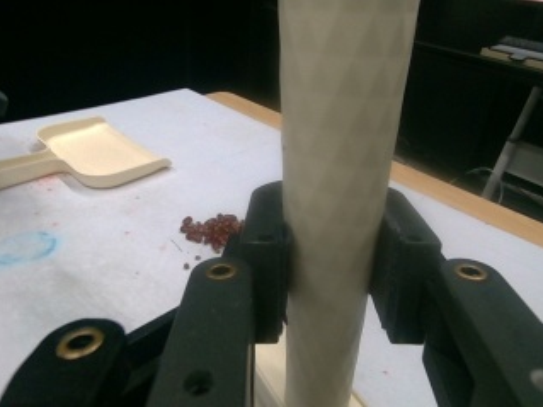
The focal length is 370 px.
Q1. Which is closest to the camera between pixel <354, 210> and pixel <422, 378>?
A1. pixel <354, 210>

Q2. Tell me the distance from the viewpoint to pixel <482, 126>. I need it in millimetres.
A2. 1548mm

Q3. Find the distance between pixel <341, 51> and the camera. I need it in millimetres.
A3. 62mm

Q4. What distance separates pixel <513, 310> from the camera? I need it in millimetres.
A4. 59mm

